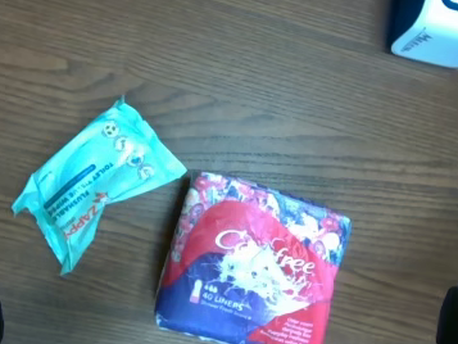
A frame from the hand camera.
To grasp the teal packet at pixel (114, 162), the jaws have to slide left.
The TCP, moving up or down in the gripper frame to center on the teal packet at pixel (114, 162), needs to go 2.8 in down.
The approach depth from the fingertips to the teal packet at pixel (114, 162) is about 8.8 in.
